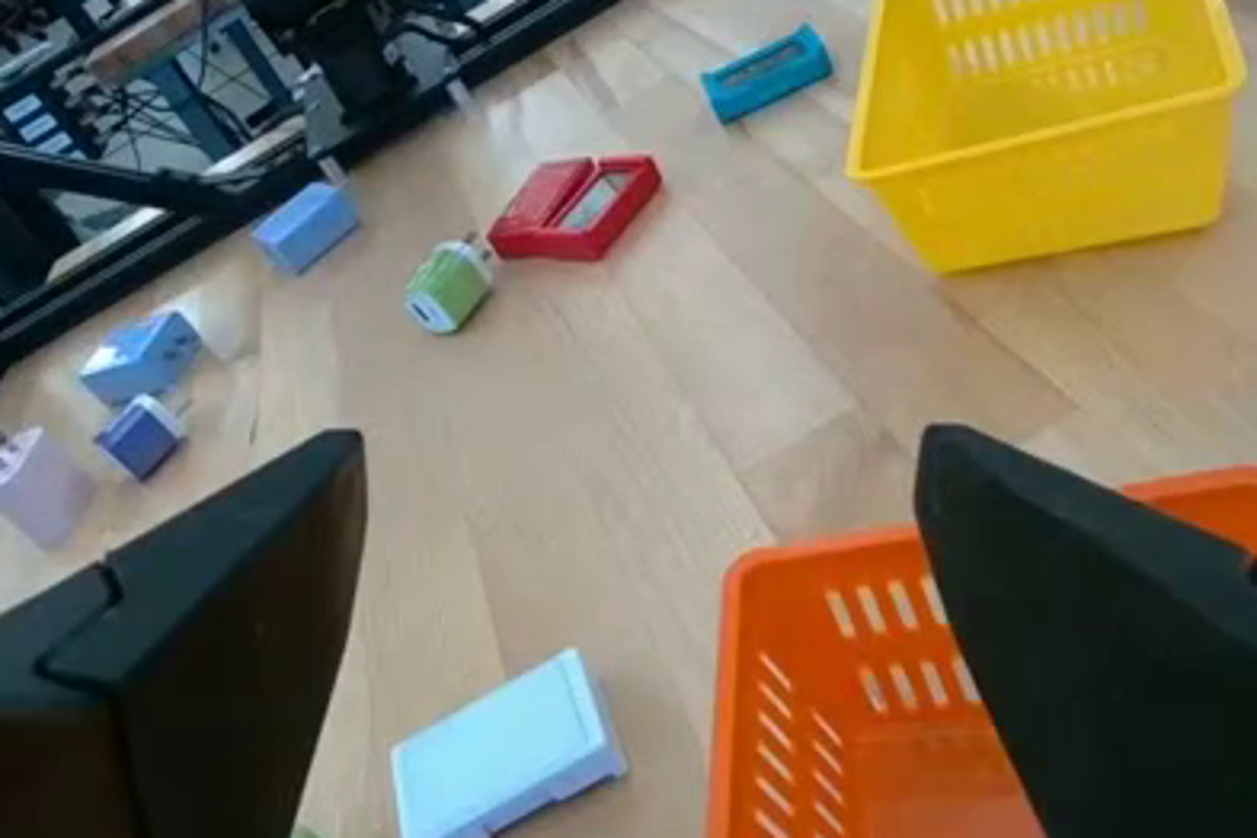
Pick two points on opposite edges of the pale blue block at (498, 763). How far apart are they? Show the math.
Actual span ≈ 6.3 cm
Endpoints: (400, 817), (605, 706)
Apparent span = √((605 - 400)² + (817 - 706)²) = 233 px
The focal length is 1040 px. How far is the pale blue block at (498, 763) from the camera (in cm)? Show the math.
Depth = focal length · actual span / apparent span = 1040 · 6.3 / 233 = 28.1 cm
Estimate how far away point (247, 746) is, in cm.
7.6
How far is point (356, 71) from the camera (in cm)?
74.0
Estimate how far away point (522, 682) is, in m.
0.29
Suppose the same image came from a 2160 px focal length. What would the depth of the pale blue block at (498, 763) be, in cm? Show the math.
Depth = focal length · actual span / apparent span = 2160 · 6.3 / 233 = 58.4 cm
